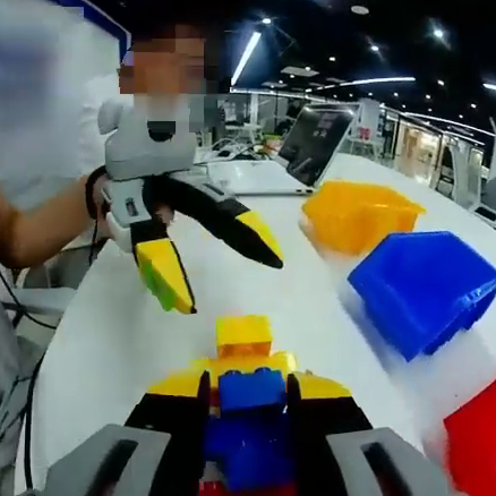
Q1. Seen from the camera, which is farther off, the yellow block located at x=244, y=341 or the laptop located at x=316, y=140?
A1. the laptop

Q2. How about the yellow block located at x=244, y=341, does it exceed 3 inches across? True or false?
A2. false

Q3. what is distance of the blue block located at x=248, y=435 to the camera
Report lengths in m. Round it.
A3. 0.08 metres

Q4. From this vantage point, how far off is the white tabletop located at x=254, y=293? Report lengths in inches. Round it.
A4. 10 inches

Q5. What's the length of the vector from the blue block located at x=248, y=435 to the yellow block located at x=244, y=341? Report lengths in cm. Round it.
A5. 5 centimetres

